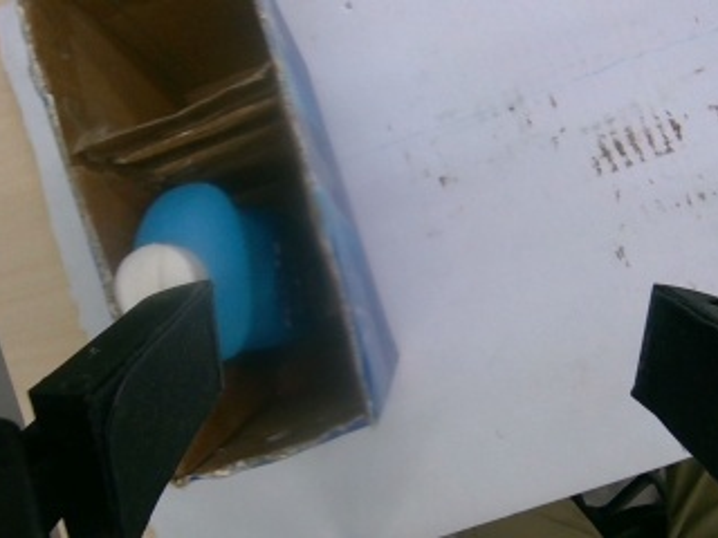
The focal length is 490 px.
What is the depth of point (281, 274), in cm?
27.8
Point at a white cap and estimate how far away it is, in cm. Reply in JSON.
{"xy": [158, 274], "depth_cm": 18.0}
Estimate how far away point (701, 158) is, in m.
0.37
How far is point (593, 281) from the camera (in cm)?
36.8
